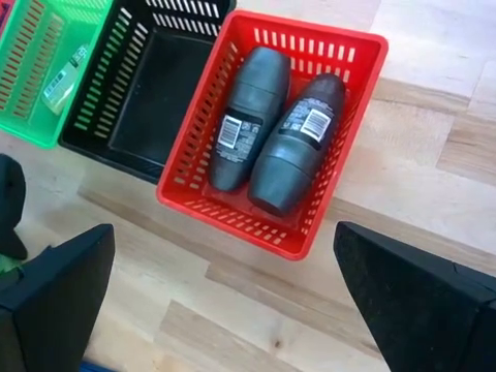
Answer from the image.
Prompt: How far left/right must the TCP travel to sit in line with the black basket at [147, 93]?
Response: 63 millimetres to the left

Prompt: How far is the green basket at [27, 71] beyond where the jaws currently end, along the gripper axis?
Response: 280 millimetres

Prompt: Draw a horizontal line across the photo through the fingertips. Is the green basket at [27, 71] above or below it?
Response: Above

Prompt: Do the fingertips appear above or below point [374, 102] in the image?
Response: Below

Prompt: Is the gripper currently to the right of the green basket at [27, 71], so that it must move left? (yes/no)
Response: Yes

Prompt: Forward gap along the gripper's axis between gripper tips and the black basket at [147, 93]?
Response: 243 millimetres

